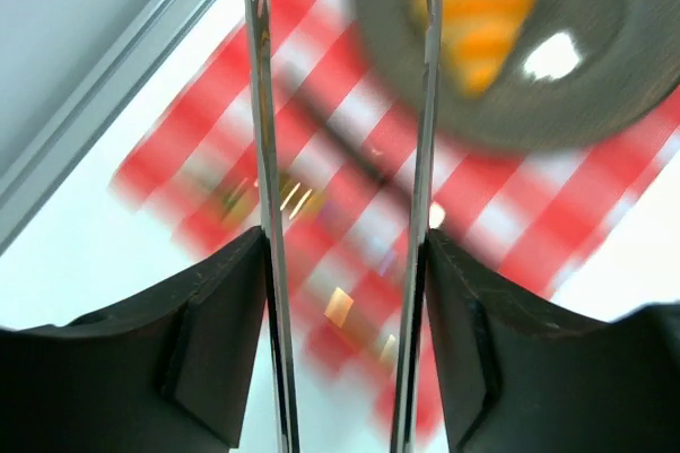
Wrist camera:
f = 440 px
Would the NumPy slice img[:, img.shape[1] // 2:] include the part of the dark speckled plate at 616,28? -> yes
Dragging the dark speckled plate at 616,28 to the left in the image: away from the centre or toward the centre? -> toward the centre
